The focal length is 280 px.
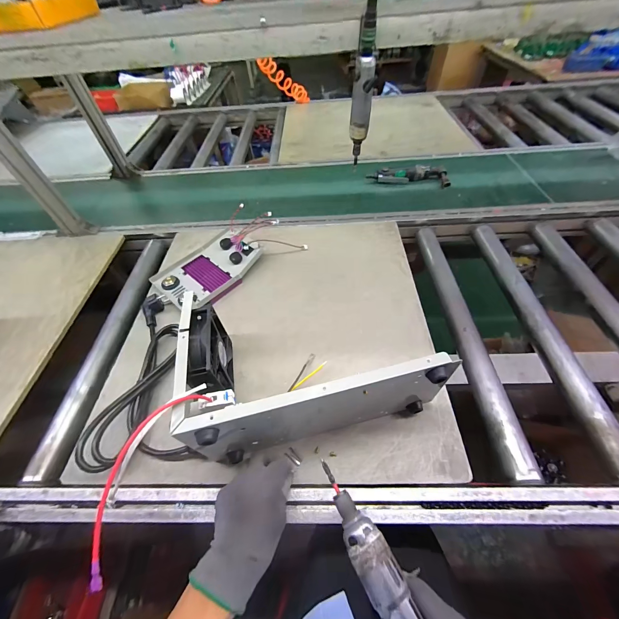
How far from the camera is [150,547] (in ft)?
2.531

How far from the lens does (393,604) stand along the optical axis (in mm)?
275

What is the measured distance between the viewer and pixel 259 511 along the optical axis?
32.6 centimetres

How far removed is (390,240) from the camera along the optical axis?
2.318 ft

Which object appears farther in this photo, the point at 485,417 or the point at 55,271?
the point at 55,271

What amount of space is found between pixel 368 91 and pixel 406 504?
702 mm

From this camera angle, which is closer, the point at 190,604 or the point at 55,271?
the point at 190,604

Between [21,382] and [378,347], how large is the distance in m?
0.676

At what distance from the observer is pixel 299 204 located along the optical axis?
0.863 meters

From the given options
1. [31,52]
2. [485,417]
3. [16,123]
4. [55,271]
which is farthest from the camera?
[16,123]

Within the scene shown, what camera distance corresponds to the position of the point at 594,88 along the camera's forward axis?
127.2 centimetres

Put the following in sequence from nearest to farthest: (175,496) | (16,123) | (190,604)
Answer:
1. (190,604)
2. (175,496)
3. (16,123)

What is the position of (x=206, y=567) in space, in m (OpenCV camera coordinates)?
(-0.107, 0.268, 0.291)

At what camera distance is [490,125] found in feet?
4.106

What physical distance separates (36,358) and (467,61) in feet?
8.884

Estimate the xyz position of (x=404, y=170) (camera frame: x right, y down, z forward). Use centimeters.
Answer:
(28.7, -42.2, 85.0)

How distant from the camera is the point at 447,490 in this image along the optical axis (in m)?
0.385

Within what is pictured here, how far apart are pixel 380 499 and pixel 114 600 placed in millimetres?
728

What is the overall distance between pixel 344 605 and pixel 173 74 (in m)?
2.286

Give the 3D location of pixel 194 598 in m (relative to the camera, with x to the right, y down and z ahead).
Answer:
(-0.115, 0.287, 0.278)

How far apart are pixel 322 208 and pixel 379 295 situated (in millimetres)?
393

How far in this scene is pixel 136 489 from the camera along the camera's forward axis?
0.412m

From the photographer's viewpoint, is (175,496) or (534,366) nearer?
(175,496)
